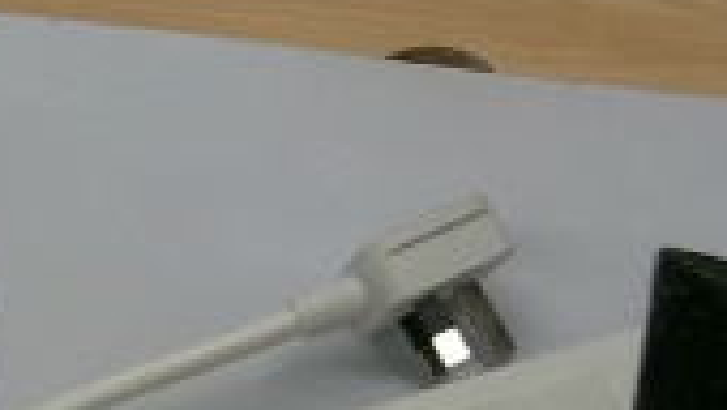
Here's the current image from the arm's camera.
sensor-to-point (x=515, y=335) distance: 24 centimeters
measured distance the plug @ (x=438, y=284) to point (x=536, y=121): 10 centimeters
estimated depth of the plug @ (x=438, y=284): 21 centimeters
point (x=365, y=215) distance from viewpoint: 27 centimeters
distance to point (x=280, y=14) minus distance to point (x=271, y=134): 9 centimeters
point (x=387, y=160) distance to camera: 29 centimeters
point (x=536, y=121) camera depth: 30 centimeters
